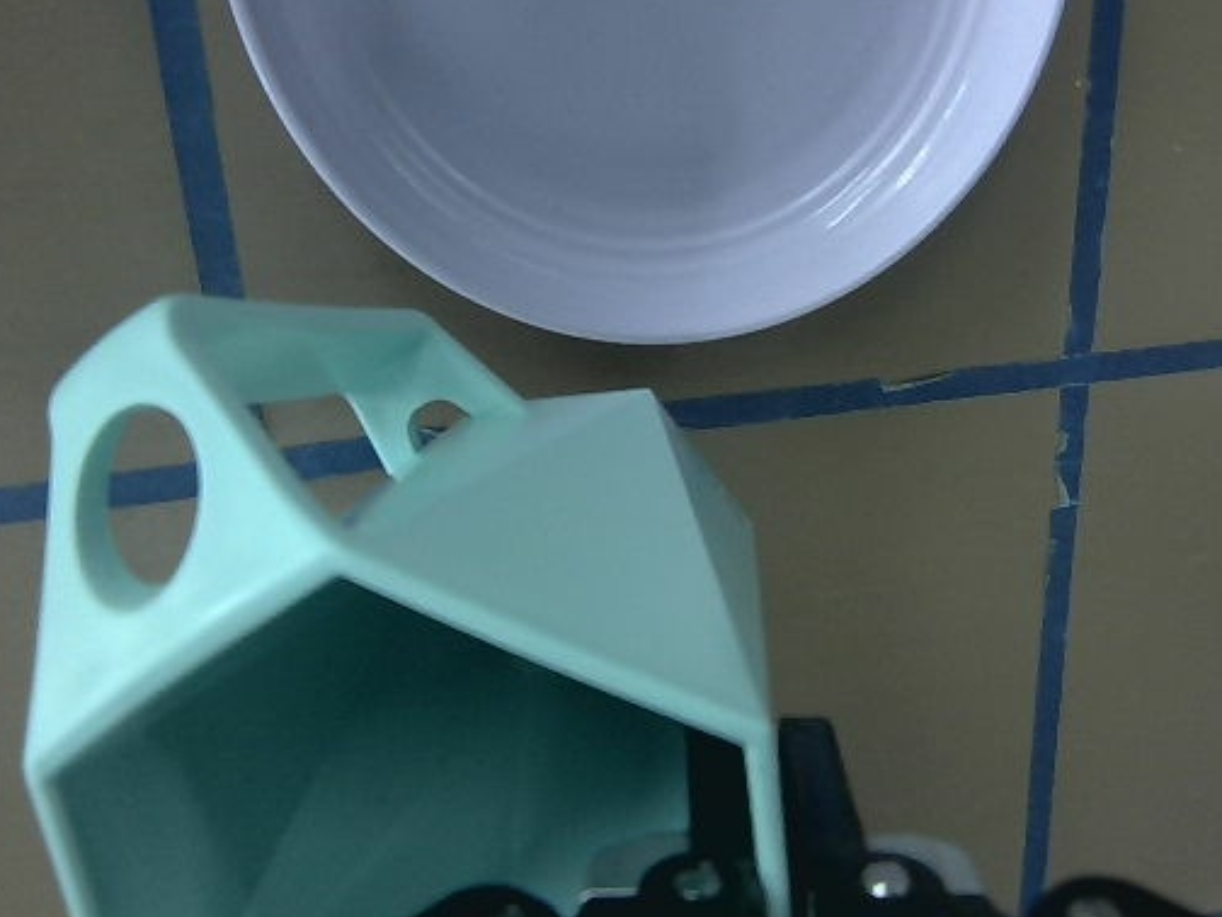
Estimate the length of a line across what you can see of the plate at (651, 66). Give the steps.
Physical size ≈ 18.6 cm
Edge pixels: (258, 70), (1036, 70)
Size in the image = 1036 − 258 = 778 px
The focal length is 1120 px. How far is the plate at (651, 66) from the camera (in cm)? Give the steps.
Depth = focal length × physical size / size in the image = 1120 × 18.6 / 778 = 26.8 cm
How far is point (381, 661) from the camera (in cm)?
19.4
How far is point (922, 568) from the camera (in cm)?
35.8
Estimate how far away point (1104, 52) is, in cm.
31.5
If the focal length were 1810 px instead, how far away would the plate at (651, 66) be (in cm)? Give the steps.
Depth = focal length × physical size / size in the image = 1810 × 18.6 / 778 = 43.3 cm
